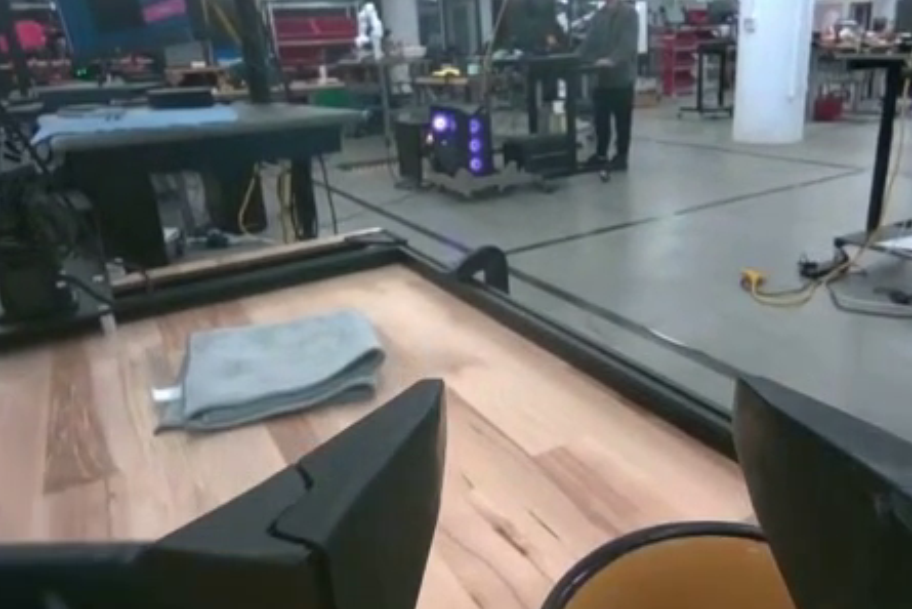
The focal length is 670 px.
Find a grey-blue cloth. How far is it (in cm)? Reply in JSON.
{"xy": [263, 372], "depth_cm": 51.2}
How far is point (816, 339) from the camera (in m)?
2.524
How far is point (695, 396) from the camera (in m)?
0.453
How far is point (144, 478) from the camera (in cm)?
41.7
